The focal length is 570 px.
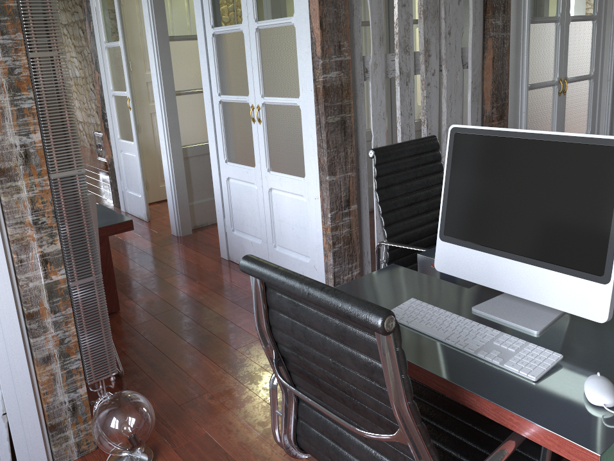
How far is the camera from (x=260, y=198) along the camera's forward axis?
11.8 ft

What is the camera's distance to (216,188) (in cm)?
401

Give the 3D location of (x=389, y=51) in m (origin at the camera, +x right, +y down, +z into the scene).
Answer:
(0.72, -1.56, 4.86)

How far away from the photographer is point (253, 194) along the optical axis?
145 inches

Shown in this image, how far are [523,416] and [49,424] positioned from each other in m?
1.71

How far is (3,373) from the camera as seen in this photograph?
1.98 meters

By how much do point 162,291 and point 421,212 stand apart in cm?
191

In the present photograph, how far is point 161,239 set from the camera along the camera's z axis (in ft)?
15.5

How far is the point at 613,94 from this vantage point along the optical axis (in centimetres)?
423

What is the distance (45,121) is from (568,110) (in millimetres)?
3479

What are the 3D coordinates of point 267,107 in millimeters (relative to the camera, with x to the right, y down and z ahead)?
(-237, -731, 3339)

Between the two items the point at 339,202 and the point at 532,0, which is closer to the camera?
the point at 339,202

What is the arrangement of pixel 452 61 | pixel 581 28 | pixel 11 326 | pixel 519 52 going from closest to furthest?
pixel 11 326
pixel 452 61
pixel 519 52
pixel 581 28

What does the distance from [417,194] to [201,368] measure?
4.29ft

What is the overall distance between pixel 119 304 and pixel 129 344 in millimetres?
565

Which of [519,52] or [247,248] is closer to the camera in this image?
[519,52]

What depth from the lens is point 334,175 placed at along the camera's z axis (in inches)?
103

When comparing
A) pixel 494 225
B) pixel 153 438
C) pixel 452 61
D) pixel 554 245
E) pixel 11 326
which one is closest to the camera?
pixel 554 245

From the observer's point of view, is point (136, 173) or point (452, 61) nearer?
point (452, 61)

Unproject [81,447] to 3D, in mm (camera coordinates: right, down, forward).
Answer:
(-856, 822, 2212)

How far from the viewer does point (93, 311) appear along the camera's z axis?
83.0 inches

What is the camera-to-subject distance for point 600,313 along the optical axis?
4.25 ft

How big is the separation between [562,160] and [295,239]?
2221mm
